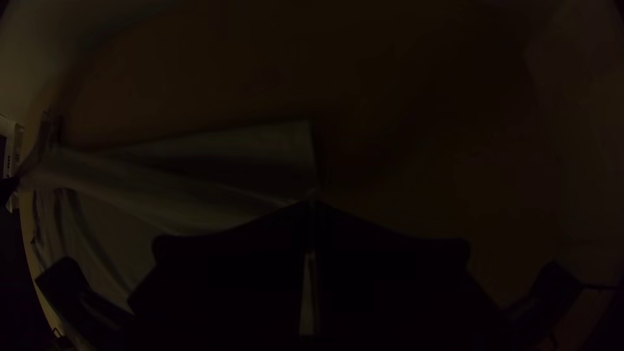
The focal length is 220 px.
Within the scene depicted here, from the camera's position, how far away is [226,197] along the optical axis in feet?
0.44

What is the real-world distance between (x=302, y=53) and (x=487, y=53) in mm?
217

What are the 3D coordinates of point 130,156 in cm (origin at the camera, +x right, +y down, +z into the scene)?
(-14.9, 0.7, 14.1)

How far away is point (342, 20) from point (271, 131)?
13.9 cm

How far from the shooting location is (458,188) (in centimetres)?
15.4

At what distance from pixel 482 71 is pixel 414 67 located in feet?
0.30

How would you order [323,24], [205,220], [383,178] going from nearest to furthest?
[205,220]
[383,178]
[323,24]

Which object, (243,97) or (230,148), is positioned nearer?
(230,148)

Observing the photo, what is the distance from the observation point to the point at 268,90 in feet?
0.58

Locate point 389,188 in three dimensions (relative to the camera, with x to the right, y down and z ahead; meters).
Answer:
(0.058, 0.030, 0.157)

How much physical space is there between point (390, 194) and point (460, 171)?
6.8cm

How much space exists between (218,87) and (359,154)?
0.433 feet

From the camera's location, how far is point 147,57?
7.68 inches

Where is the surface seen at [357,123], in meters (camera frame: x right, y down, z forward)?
(0.036, -0.019, 0.168)

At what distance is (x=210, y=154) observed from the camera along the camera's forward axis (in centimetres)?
13.7

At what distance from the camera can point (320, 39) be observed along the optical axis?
0.19 meters

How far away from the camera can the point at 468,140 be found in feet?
0.53

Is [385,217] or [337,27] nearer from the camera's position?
[385,217]

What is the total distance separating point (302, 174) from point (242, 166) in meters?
0.04

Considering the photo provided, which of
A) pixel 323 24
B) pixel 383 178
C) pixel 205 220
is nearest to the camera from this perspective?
pixel 205 220

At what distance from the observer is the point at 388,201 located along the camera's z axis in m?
0.15

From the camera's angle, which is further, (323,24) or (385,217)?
(323,24)

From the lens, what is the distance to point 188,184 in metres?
0.14
